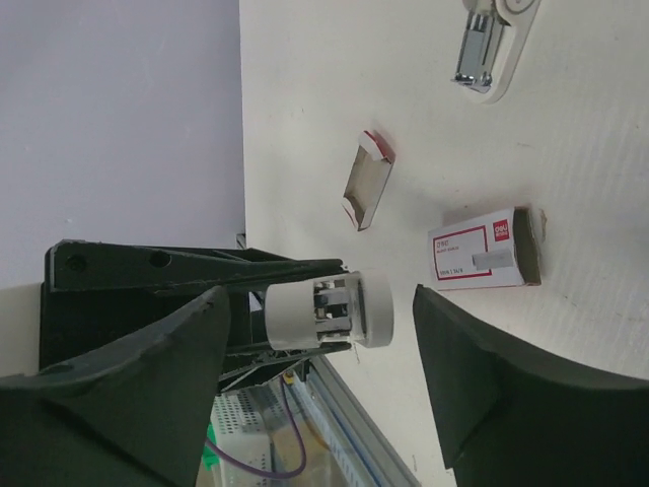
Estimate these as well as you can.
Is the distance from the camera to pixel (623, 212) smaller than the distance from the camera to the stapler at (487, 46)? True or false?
True
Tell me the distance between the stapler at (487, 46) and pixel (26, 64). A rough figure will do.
723 millimetres
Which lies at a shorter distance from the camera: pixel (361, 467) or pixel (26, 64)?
Pixel (361, 467)
